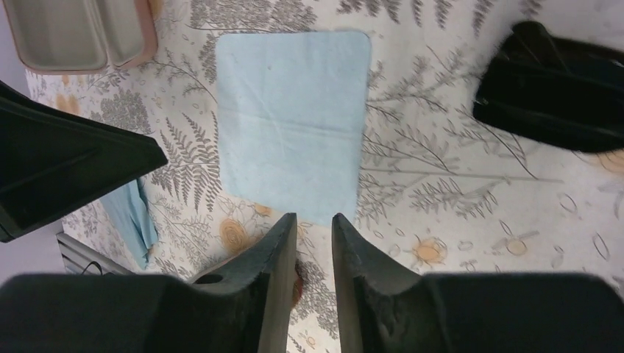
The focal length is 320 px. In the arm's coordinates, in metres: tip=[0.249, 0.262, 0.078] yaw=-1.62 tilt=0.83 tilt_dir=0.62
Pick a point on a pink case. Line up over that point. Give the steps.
Pink case: pixel (76, 36)
Spot straight below the gripper: (377, 183)
Gap right in the image ≈ -0.312 m
Gap up in the image ≈ 0.116 m
Image right, in the arm's axes = (cos(yaw), sin(yaw)) = (cos(-1.62), sin(-1.62)) = (-0.049, -0.999)
Image up, in the arm's axes = (-sin(yaw), cos(yaw)) = (0.999, -0.049)
Move = gap right × image right + gap up × image up = -0.312 × (-0.049, -0.999) + 0.116 × (0.999, -0.049) = (0.131, 0.306) m
Goal = tip + move = (0.249, 0.262) + (0.131, 0.306) = (0.380, 0.568) m
Length of the move = √(0.131² + 0.306²) = 0.333 m
Lined up already (within 0.02 m)? 0.333 ≥ 0.02, so no
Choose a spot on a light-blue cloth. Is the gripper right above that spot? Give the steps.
Light-blue cloth: pixel (291, 76)
Spot straight below the gripper: (377, 183)
Gap right in the image ≈ -0.068 m
Gap up in the image ≈ 0.070 m
Image right, in the arm's axes = (cos(yaw), sin(yaw)) = (cos(-1.62), sin(-1.62)) = (-0.049, -0.999)
Image up, in the arm's axes = (-sin(yaw), cos(yaw)) = (0.999, -0.049)
Move = gap right × image right + gap up × image up = -0.068 × (-0.049, -0.999) + 0.070 × (0.999, -0.049) = (0.073, 0.065) m
Goal = tip + move = (0.249, 0.262) + (0.073, 0.065) = (0.322, 0.327) m
Length of the move = √(0.073² + 0.065²) = 0.098 m
Lined up (within 0.02 m)? 0.098 ≥ 0.02, so no
